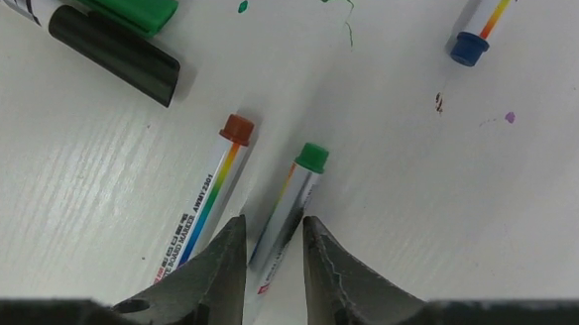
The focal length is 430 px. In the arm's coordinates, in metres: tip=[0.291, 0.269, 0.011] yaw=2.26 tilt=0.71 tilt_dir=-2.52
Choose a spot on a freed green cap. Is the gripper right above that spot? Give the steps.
Freed green cap: pixel (310, 160)
Going straight down, the gripper lands at: (273, 225)
Gap right in the picture ~ 0.013 m
Gap up in the picture ~ 0.023 m
Picture right, in the arm's axes = (cos(yaw), sin(yaw)) = (cos(2.26), sin(2.26)) = (-0.636, 0.772)
Picture up, in the arm's axes = (-sin(yaw), cos(yaw)) = (-0.772, -0.636)
Move = gap right * picture right + gap up * picture up = 0.013 * (-0.636, 0.772) + 0.023 * (-0.772, -0.636) = (-0.026, -0.005) m
Goal = tip + move = (0.291, 0.269) + (-0.026, -0.005) = (0.265, 0.264) m
Length of the move = sqrt((-0.026)**2 + (-0.005)**2) = 0.026 m
Lined up (within 0.02 m)? 0.026 >= 0.02, so no
